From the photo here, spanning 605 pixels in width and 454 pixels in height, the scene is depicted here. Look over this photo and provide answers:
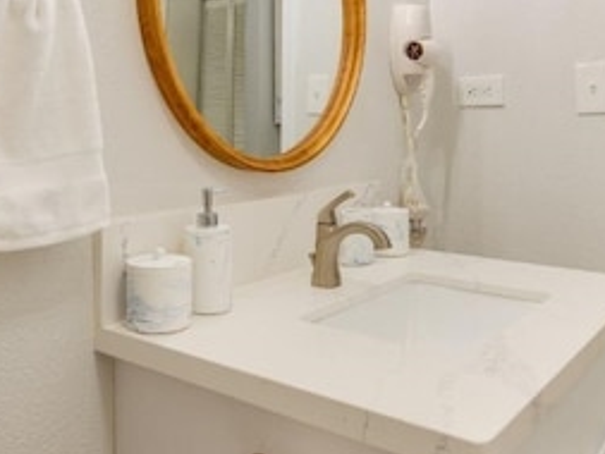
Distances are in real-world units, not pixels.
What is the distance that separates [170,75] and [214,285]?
1.08 feet

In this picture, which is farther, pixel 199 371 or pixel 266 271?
pixel 266 271

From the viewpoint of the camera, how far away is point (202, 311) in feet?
3.31

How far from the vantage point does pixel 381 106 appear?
5.20 feet

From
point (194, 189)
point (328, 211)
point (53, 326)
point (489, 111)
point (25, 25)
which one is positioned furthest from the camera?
point (489, 111)

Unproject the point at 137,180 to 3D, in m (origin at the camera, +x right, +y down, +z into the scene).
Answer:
(-0.26, -0.07, 1.01)

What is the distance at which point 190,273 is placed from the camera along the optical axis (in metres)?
0.96

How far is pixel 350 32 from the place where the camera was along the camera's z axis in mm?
1449

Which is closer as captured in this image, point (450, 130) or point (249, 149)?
point (249, 149)

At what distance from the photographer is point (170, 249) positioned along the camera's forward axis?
1.06 metres

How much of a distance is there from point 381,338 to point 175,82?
497 millimetres

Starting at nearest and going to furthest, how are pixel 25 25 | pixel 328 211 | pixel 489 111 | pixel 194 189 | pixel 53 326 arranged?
pixel 25 25 < pixel 53 326 < pixel 194 189 < pixel 328 211 < pixel 489 111

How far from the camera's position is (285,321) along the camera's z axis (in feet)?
3.30

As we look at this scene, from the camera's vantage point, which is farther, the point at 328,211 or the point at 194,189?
the point at 328,211

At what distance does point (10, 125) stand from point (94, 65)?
0.19m

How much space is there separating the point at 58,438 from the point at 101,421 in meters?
0.08

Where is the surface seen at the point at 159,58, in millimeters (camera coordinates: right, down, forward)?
(-225, -262, 998)

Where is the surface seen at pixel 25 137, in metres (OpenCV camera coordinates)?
(-0.34, -0.11, 0.77)

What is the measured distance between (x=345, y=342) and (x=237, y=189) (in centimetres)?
40

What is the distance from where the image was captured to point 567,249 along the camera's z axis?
1.70 metres

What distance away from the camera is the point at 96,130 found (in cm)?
85

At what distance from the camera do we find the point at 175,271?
925mm

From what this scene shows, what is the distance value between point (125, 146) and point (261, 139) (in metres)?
0.31
